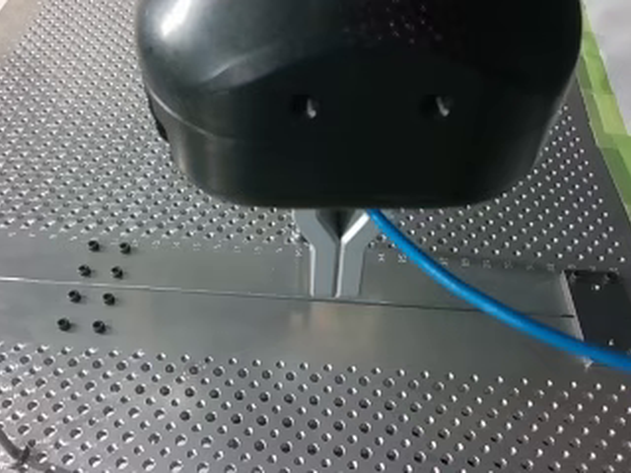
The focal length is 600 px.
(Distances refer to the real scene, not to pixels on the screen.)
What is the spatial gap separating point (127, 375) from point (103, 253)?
0.452 ft

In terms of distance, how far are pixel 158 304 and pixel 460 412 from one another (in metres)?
0.27

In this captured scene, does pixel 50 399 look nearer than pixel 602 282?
Yes

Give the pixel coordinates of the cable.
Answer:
[497,312]

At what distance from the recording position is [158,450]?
440 millimetres

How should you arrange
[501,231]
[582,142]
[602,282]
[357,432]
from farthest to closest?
1. [582,142]
2. [501,231]
3. [602,282]
4. [357,432]

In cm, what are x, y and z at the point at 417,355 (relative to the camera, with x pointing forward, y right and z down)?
(50.8, 8.6, 10.1)

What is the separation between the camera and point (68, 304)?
1.717 feet

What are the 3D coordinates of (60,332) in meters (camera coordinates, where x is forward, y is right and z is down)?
(0.504, -0.219, 0.082)

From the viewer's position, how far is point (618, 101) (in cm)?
77.3

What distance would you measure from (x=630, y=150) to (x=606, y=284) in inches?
8.58

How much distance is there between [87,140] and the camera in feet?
2.21

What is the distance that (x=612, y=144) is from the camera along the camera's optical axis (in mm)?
709

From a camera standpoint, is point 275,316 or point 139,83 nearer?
point 275,316

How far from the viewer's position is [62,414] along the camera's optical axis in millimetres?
454

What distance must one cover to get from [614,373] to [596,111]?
14.65 inches

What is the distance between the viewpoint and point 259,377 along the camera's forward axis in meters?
0.49

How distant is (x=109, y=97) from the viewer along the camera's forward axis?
2.392ft
